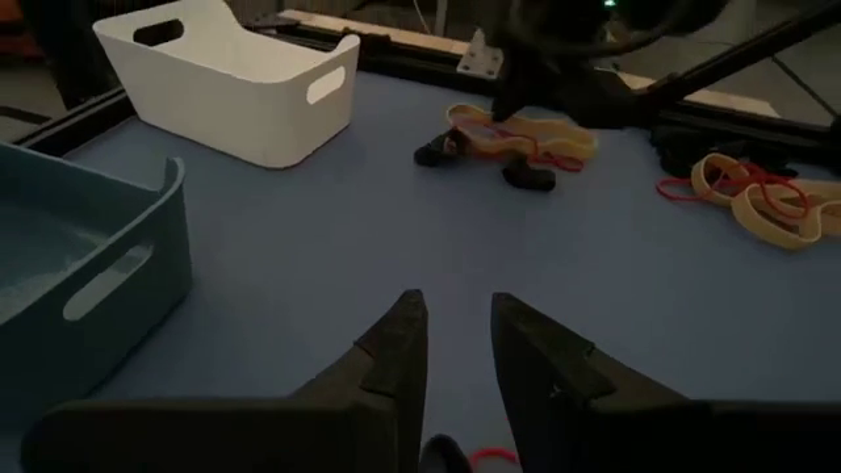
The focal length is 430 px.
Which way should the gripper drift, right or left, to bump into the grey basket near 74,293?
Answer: left
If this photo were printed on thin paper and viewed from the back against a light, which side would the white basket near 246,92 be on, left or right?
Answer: right
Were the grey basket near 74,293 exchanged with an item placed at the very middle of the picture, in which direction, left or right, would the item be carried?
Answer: left
